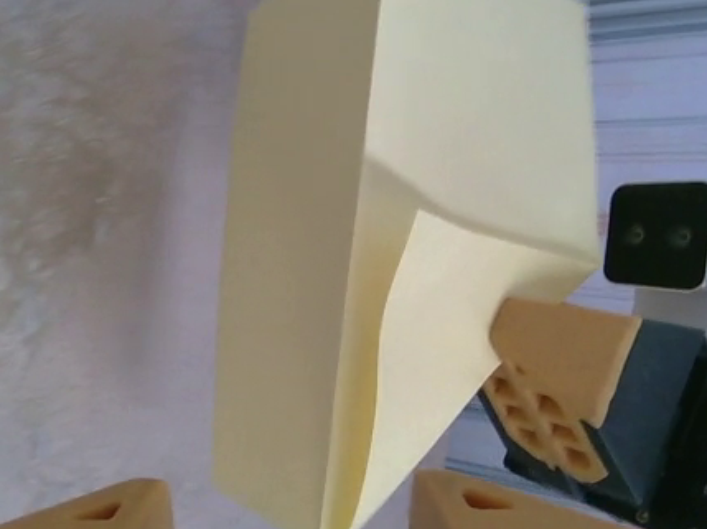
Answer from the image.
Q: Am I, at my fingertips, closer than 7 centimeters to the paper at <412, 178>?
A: no
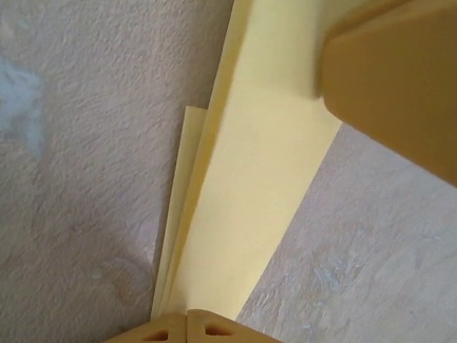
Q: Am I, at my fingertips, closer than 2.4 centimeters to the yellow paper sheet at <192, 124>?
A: no
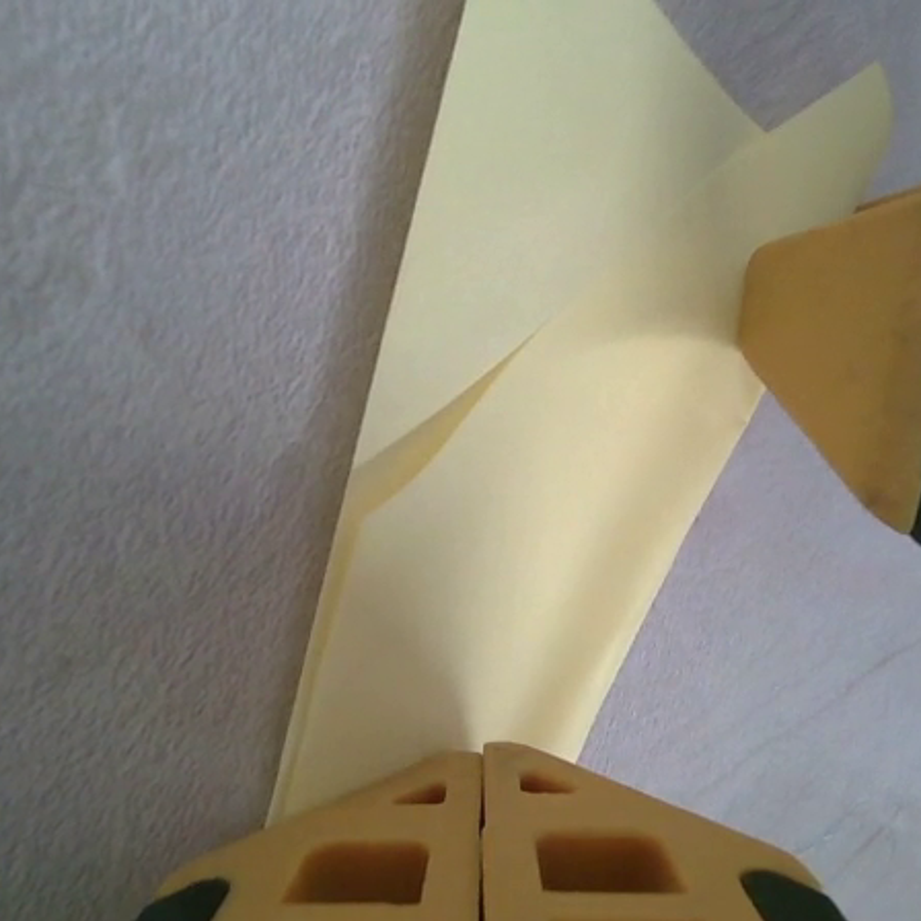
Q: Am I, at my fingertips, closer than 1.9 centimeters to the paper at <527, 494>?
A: no
